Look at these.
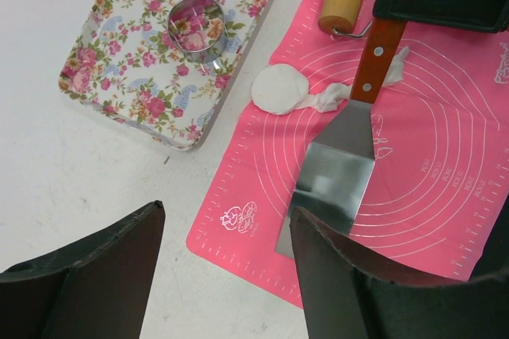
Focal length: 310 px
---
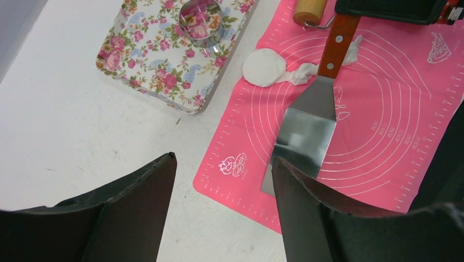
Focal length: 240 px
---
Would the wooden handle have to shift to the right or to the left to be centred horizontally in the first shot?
left
